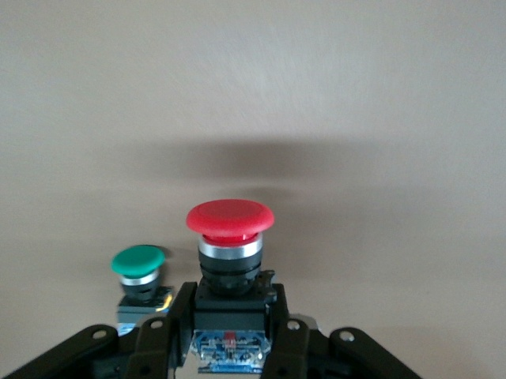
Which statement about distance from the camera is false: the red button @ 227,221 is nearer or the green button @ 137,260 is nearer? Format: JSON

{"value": "the green button is nearer"}

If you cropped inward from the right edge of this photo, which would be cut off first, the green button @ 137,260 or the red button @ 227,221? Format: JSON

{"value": "the red button"}

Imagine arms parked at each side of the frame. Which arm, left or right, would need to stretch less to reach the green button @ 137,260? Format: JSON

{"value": "left"}

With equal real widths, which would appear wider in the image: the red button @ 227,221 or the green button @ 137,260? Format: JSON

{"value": "the red button"}

